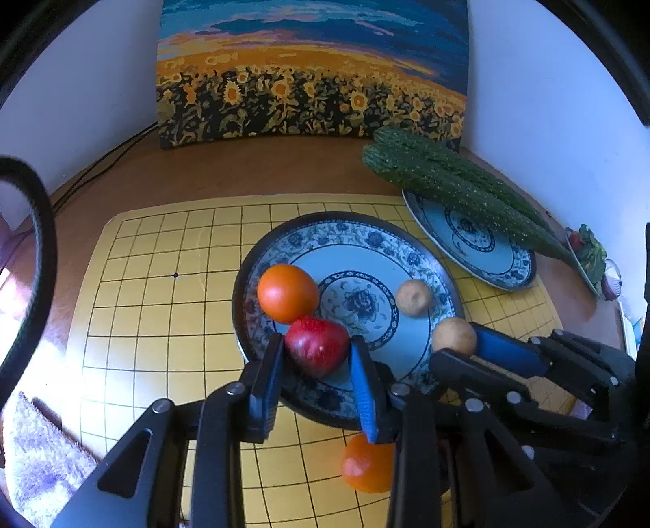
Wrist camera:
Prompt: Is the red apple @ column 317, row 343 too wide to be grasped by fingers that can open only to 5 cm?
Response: No.

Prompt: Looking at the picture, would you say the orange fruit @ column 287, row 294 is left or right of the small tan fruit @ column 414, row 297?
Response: Left.

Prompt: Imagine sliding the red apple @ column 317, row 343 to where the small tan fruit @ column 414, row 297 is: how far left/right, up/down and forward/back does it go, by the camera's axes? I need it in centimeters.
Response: 5.8 cm right, 1.7 cm up and 3.5 cm forward.

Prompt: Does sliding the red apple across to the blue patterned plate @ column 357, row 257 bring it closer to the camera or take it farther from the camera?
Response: Farther.

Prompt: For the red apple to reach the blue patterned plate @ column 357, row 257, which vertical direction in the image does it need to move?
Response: Up.

